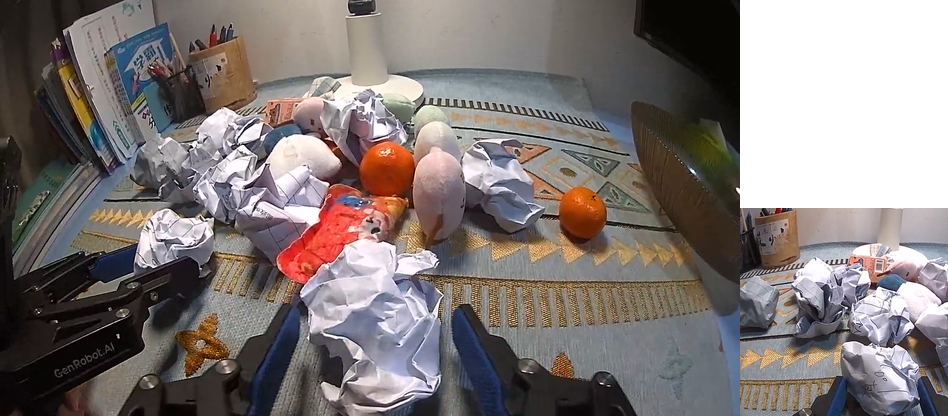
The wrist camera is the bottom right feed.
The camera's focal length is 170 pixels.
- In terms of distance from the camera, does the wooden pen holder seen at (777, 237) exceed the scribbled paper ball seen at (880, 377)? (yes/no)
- yes
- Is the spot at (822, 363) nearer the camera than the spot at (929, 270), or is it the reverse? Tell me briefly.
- Should be the spot at (822, 363).
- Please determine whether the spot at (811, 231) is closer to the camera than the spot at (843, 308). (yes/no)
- no
